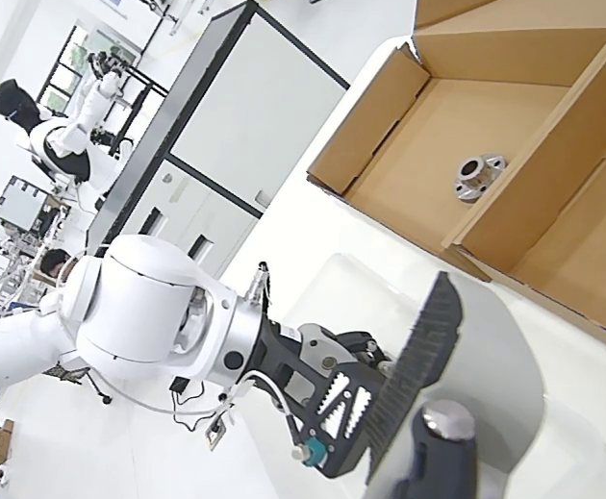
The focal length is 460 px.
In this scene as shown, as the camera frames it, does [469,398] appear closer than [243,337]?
Yes

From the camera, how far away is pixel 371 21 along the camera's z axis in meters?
2.782

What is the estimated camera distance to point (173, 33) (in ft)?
13.371

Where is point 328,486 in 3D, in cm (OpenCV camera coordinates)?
(2.4, 24.5, 46.1)

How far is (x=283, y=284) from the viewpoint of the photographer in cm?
72.0

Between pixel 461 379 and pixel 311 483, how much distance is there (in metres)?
0.453

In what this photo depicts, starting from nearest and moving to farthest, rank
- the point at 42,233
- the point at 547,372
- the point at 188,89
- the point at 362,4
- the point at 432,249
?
the point at 547,372 → the point at 432,249 → the point at 188,89 → the point at 362,4 → the point at 42,233

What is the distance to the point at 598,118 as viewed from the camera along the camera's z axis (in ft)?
1.401

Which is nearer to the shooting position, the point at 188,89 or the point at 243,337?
the point at 243,337

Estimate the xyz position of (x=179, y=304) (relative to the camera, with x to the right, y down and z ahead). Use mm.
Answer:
(-96, 42, 333)

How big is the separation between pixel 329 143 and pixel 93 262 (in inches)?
17.47

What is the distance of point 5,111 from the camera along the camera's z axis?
67.30 inches

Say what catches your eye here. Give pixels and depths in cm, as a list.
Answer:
- silver flanged hub (475, 176): 51.5 cm

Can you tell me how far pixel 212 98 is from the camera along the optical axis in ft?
3.237

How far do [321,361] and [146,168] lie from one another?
737 mm

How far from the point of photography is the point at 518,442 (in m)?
0.084

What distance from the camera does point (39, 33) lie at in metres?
4.066

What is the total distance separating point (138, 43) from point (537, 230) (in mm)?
4635
